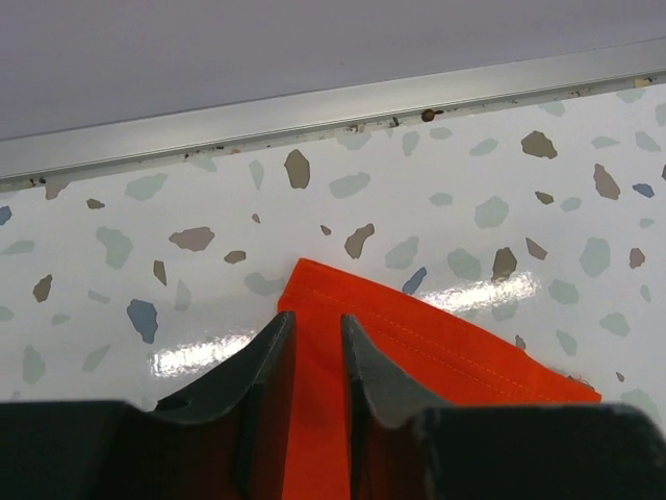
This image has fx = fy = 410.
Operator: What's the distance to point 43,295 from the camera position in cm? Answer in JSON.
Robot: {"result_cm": 18.7}
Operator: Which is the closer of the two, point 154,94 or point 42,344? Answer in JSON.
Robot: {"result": "point 42,344"}
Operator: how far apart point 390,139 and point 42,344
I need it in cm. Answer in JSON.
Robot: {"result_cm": 19.3}
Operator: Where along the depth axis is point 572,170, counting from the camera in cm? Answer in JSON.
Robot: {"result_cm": 21.3}
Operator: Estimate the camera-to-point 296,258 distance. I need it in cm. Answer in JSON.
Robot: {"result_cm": 19.7}
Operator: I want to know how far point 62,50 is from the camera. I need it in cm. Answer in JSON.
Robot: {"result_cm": 20.5}
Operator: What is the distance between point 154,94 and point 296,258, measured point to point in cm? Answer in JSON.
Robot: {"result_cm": 11.9}
